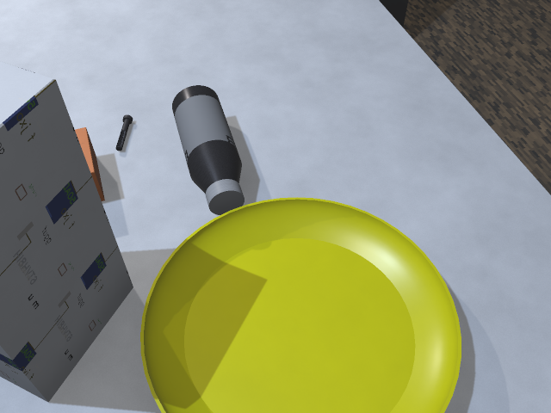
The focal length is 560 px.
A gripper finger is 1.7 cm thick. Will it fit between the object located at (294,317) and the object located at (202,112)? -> No
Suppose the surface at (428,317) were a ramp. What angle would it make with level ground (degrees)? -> 30
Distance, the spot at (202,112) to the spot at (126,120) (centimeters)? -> 9.5
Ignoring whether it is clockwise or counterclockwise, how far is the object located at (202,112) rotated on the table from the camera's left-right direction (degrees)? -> 73
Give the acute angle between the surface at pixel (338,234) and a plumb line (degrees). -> 62
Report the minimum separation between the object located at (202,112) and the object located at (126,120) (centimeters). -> 4.5
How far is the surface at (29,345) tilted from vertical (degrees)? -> 0
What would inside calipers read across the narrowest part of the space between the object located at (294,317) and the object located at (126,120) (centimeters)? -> 13.9
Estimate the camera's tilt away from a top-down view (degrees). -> 40
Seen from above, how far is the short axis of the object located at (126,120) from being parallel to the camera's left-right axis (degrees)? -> 2
